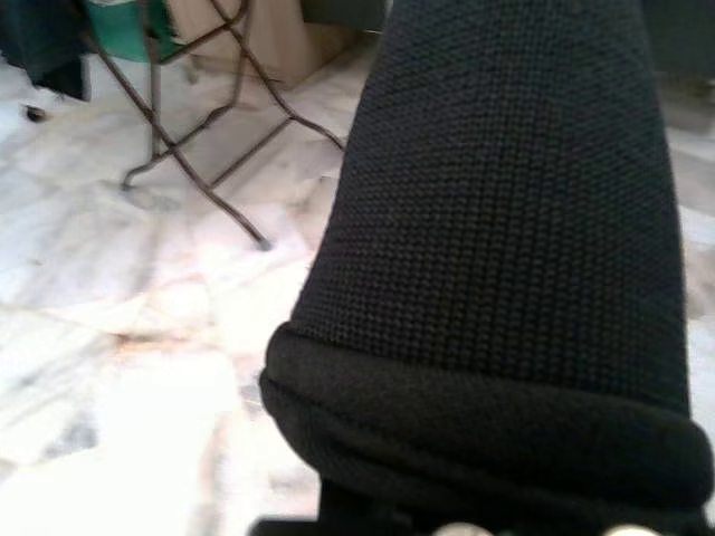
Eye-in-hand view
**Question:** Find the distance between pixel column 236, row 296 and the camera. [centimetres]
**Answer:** 110.0 centimetres.

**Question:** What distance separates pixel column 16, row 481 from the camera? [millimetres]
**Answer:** 850 millimetres.

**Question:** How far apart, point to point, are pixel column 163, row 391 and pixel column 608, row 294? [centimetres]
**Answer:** 100.9 centimetres.

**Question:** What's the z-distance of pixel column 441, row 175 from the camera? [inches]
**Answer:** 3.1 inches.

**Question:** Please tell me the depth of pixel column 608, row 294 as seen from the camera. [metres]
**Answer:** 0.079 metres.

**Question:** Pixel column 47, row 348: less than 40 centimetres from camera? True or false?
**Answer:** False.

